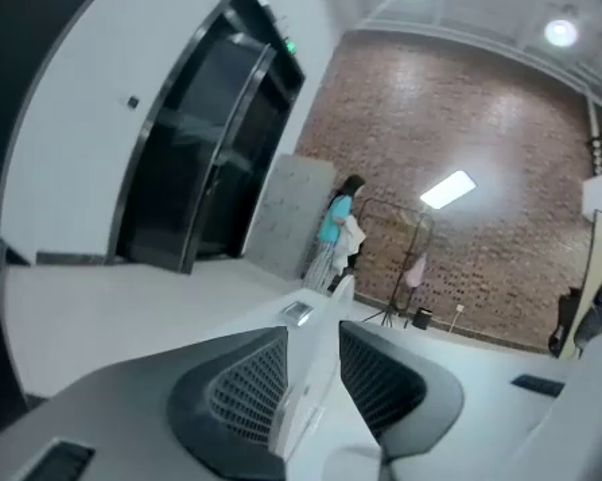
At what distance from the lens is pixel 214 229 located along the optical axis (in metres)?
2.75

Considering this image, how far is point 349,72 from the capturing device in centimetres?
309.8

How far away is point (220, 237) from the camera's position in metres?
2.90

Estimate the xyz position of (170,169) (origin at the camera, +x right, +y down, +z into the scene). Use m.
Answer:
(-1.340, -0.704, 1.813)

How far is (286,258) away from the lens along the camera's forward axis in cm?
297.6

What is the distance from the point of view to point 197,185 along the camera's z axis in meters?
2.09

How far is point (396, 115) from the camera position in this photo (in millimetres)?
2796

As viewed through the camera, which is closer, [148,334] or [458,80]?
[148,334]

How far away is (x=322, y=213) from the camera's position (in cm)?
315.4

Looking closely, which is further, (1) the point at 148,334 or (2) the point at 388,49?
(2) the point at 388,49

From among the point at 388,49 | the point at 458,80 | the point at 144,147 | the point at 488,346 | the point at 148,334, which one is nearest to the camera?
the point at 148,334

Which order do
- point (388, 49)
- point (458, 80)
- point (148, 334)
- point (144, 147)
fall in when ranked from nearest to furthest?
point (148, 334) < point (144, 147) < point (458, 80) < point (388, 49)

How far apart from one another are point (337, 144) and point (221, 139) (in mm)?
1938

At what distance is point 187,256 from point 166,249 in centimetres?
32.1

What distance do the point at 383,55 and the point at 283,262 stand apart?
430.0 centimetres

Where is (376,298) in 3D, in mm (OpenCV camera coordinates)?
(1111, 877, 2869)

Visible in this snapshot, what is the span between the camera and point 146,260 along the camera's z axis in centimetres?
191.5

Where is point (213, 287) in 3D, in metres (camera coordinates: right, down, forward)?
(-0.885, 0.484, 1.974)

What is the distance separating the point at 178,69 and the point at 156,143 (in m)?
0.71

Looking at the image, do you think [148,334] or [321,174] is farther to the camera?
[321,174]

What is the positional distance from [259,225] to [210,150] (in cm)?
137.6

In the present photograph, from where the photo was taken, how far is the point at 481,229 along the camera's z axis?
2.33 metres

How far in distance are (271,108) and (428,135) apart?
252.8 centimetres
